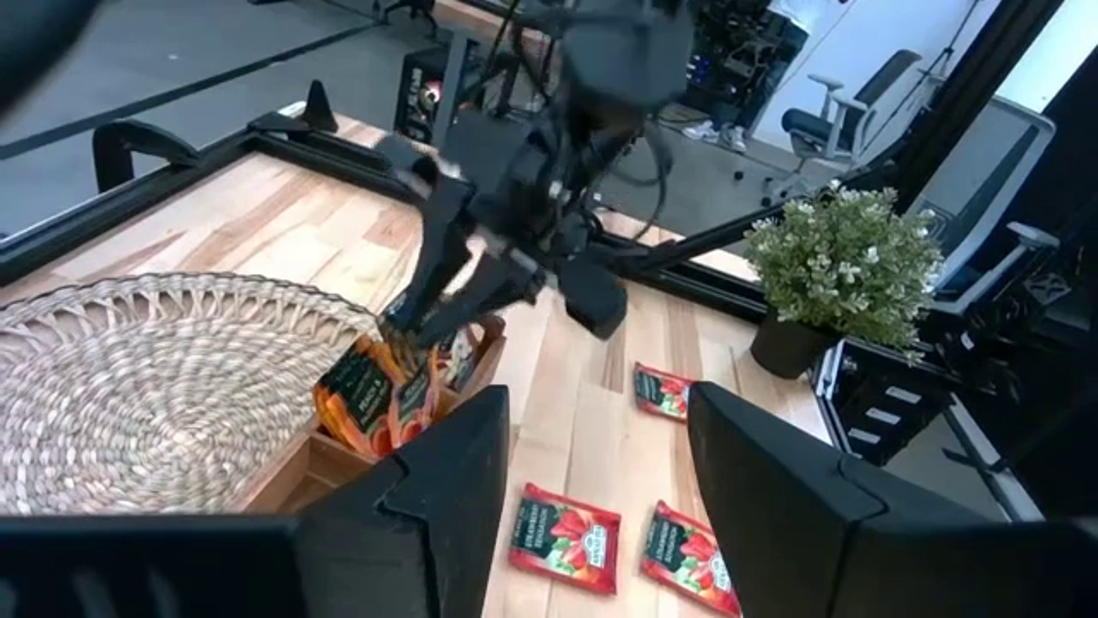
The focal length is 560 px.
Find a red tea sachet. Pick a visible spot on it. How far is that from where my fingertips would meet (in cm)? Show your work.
Where the fingertips would meet: pixel (603, 411), depth ≈ 11.0 cm
Red tea sachet: pixel (567, 531), depth ≈ 39.1 cm
Forward = object depth − fingertip depth = 39.1 − 11.0 = 28.1 cm
Right of the fingertips ≈ 0.1 cm
Down from the fingertips ≈ 13.4 cm
Distance = √(forward² + right² + down²) = √(28.1² + 0.1² + 13.4²) = 31.1 cm
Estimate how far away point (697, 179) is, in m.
3.697
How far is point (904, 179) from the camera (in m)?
0.591
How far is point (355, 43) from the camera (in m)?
3.800
